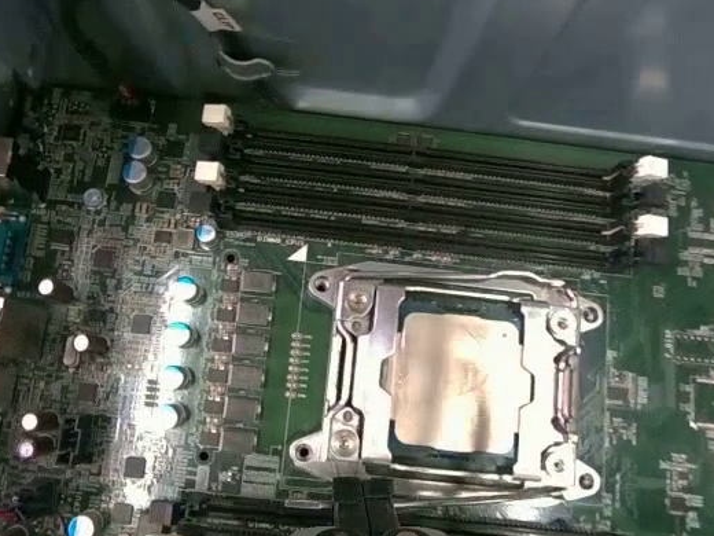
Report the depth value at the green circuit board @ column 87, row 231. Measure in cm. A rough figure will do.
Roughly 18 centimetres.
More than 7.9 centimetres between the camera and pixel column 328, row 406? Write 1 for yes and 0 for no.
1
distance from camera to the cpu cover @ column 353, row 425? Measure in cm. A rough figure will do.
Roughly 17 centimetres.
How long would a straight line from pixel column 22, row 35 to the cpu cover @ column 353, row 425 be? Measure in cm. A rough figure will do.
Roughly 15 centimetres.
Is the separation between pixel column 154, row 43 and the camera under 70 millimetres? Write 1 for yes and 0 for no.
0
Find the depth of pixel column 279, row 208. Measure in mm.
Roughly 190 millimetres.
